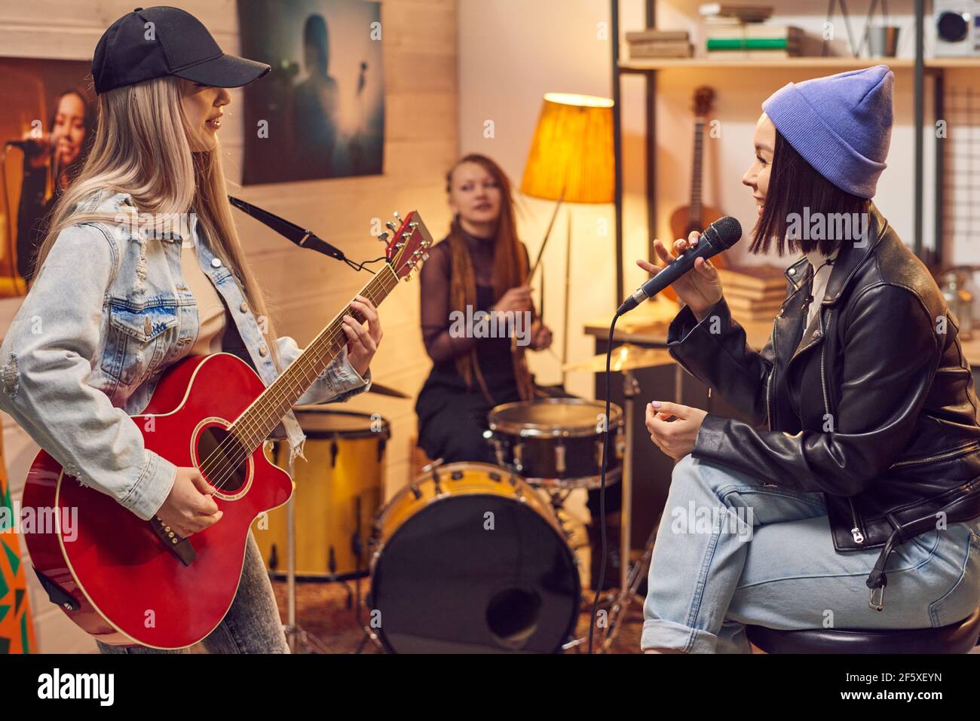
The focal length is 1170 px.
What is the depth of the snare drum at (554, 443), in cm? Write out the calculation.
Edge pixels: (486, 436), (622, 436)
Physical span ~ 38.6 cm
Span in pixels = 622 - 486 = 136 px
Depth = focal length * physical span / span in pixels = 1170 * 38.6 / 136 = 332.1 cm
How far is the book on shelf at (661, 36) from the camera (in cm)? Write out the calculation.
Edge pixels: (625, 37), (689, 34)
Physical span ~ 21.8 cm
Span in pixels = sqrt((689 - 625)**2 + (37 - 34)**2) = 64 px
Depth = focal length * physical span / span in pixels = 1170 * 21.8 / 64 = 398.5 cm
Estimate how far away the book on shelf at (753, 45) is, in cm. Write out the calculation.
Edge pixels: (705, 44), (800, 46)
Physical span ~ 30.9 cm
Span in pixels = sqrt((800 - 705)**2 + (46 - 44)**2) = 95 px
Depth = focal length * physical span / span in pixels = 1170 * 30.9 / 95 = 380.6 cm
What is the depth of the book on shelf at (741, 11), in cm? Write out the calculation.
Edge pixels: (699, 10), (772, 15)
Physical span ~ 24.0 cm
Span in pixels = sqrt((772 - 699)**2 + (15 - 10)**2) = 73 px
Depth = focal length * physical span / span in pixels = 1170 * 24.0 / 73 = 384.7 cm
